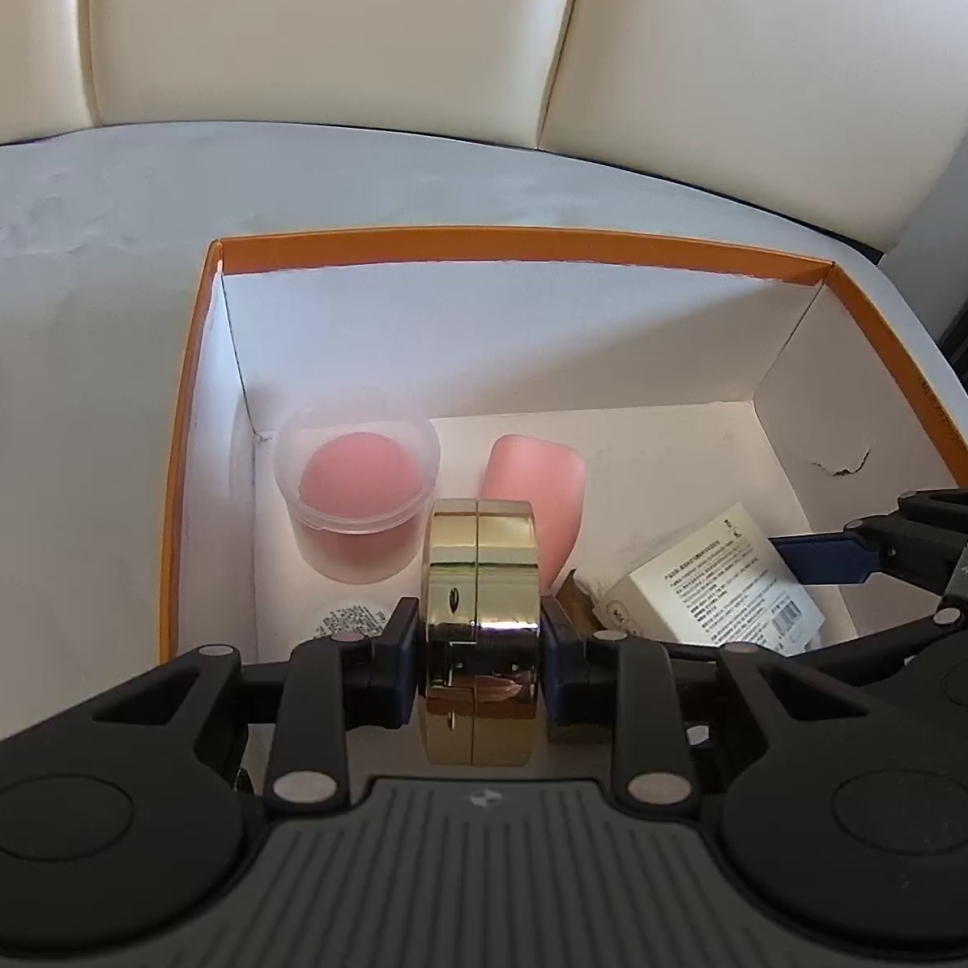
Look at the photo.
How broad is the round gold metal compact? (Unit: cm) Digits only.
2.3
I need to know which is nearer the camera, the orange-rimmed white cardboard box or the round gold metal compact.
round gold metal compact
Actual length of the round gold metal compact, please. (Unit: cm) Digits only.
6.2
